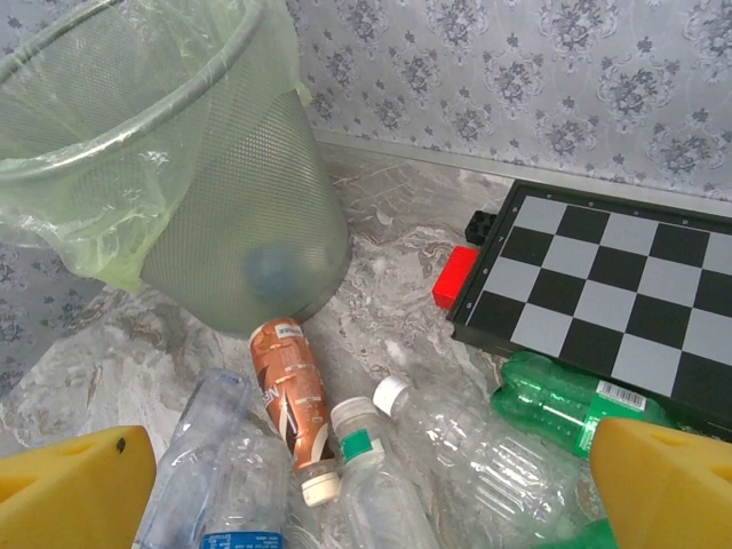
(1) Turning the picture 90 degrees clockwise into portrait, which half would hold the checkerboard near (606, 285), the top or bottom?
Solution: bottom
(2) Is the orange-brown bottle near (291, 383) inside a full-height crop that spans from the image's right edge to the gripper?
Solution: no
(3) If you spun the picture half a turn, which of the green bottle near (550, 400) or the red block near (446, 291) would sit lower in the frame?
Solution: the red block
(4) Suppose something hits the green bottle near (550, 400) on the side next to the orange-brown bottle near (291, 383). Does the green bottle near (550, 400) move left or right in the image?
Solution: right
